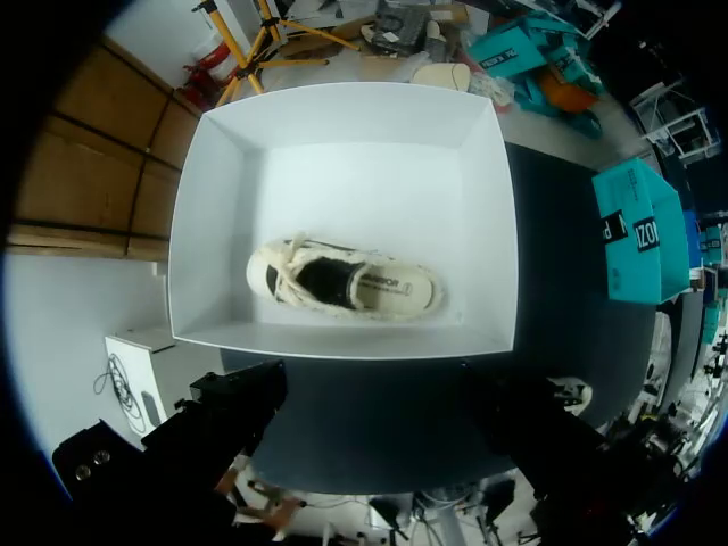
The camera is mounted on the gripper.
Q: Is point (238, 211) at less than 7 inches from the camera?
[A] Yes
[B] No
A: [B]
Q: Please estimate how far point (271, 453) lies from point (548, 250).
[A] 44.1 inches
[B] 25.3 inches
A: [B]
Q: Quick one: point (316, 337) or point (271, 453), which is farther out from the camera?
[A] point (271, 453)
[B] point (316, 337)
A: [A]
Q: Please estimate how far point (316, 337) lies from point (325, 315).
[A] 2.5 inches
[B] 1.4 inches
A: [A]
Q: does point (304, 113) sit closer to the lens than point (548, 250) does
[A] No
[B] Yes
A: [B]
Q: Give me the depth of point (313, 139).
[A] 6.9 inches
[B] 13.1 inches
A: [B]
